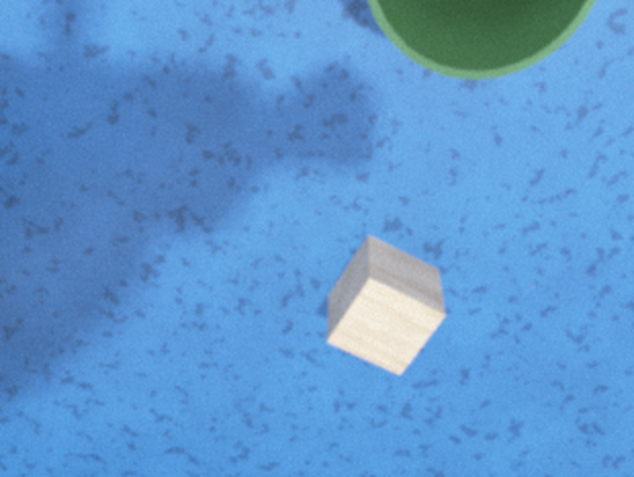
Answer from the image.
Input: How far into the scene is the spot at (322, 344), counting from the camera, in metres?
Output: About 0.473 m.
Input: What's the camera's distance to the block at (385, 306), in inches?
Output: About 16.1 in.
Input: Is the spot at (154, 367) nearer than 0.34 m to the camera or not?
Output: No.
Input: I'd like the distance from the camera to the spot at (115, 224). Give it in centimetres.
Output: About 44.0 cm.
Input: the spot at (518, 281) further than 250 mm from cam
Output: Yes.
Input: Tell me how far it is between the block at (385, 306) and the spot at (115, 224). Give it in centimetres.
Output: About 13.9 cm.
